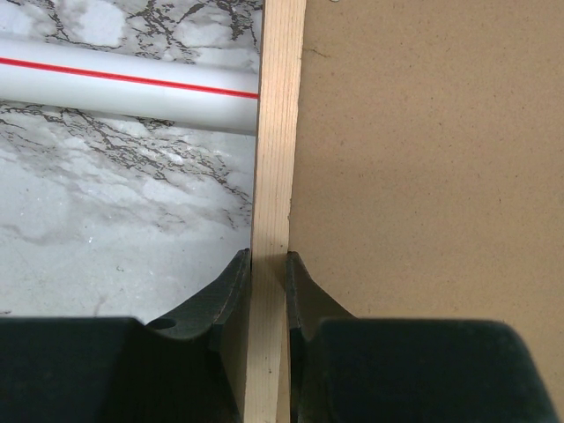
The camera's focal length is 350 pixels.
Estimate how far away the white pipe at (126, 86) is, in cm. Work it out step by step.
True size ≈ 2.4 cm
Opposite edges: (123, 114), (131, 56)
Size in pixels = √((131 - 123)² + (114 - 56)²) = 59 px
Distance from the camera = focal length × true size / size in pixels = 350 × 2.4 / 59 = 14.2 cm
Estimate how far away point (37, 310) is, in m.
0.170
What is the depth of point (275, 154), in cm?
13.4
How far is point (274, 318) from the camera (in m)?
0.142
